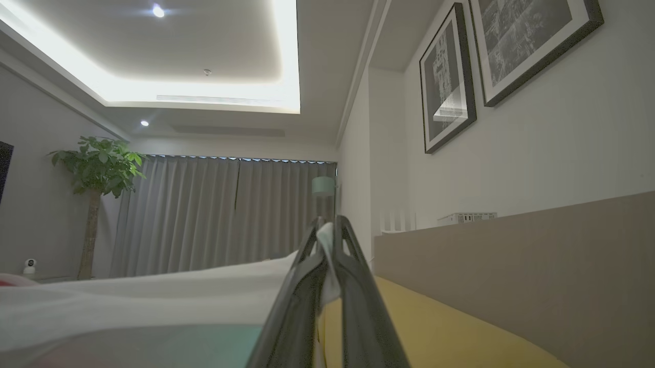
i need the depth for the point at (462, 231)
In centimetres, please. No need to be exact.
around 71 cm
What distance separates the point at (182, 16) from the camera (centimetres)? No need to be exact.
around 187 cm
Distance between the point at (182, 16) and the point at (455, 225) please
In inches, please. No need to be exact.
around 95 in
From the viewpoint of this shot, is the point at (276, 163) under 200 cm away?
nope
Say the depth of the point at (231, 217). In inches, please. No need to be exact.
around 138 in
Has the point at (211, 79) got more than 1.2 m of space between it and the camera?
yep
